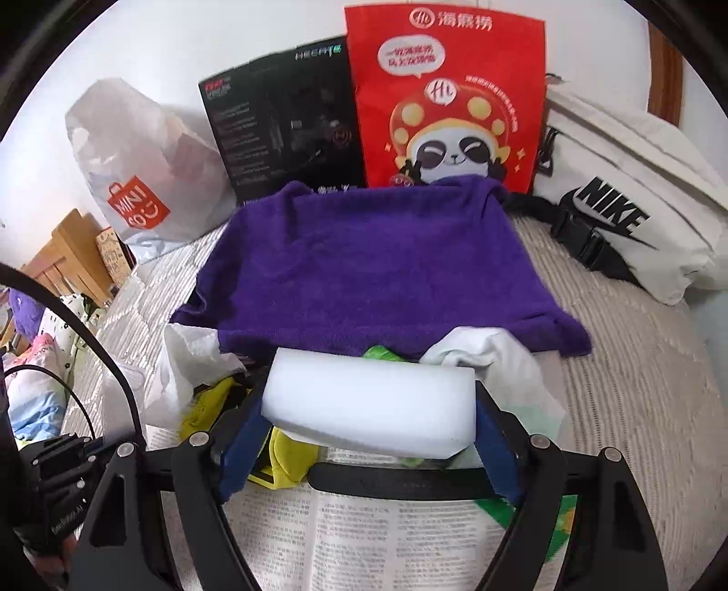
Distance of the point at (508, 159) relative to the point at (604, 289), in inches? 7.9 inches.
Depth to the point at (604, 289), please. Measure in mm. 235 millimeters.
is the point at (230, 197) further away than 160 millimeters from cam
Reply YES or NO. YES.
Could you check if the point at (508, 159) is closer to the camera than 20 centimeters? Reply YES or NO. NO.
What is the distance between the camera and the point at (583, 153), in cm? 21.9 centimeters.
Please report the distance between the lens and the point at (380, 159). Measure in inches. 12.7 inches.
